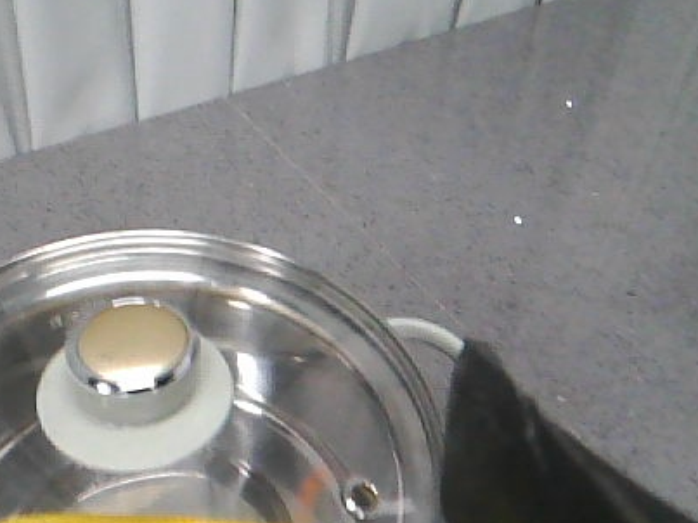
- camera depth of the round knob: 287 mm
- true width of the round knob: 42 mm
